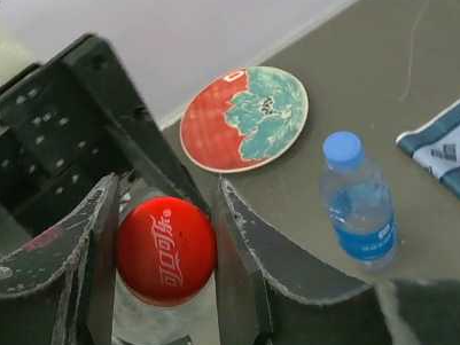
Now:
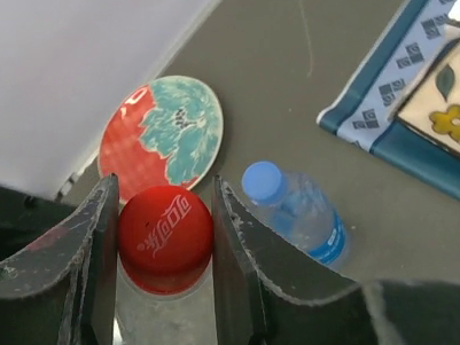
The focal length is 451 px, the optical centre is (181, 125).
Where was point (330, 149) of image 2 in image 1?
[401, 168]
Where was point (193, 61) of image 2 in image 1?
[295, 59]
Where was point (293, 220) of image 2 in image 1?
[353, 200]
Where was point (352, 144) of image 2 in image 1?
[425, 169]
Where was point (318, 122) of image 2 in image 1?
[397, 141]
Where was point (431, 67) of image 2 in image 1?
out of view
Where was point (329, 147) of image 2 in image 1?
[401, 166]
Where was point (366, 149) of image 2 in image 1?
[437, 176]
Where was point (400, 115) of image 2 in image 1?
out of view
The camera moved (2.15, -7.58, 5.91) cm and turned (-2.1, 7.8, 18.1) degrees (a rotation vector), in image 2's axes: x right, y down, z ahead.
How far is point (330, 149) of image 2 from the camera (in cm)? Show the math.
Match in image 1: (401, 168)
Lens distortion: small
With the camera's turn undone = (401, 168) rotated by (2.1, -7.8, -18.1) degrees = (330, 92)
Shift in y = 92 − 149 = -57 px
Pixels from centre = 92 − 125 = -33 px
Depth = (focal length × move down − pixels from centre × move ahead) / shift = (451 × (-7.58) − (-33) × 5.91) / (-57) = (-3418.58 − (-195.03)) / (-57) = -3223.55 / (-57) = 56.6 cm
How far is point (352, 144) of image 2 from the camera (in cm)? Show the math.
Match in image 1: (425, 169)
Lens distortion: small
With the camera's turn undone = (425, 169) rotated by (2.1, -7.8, -18.1) degrees = (350, 87)
Shift in y = 87 − 144 = -57 px
Pixels from centre = 87 − 125 = -38 px
Depth = (focal length × move down − pixels from centre × move ahead) / shift = (451 × (-7.58) − (-38) × 5.91) / (-57) = (-3418.58 − (-224.58)) / (-57) = -3194 / (-57) = 56.0 cm
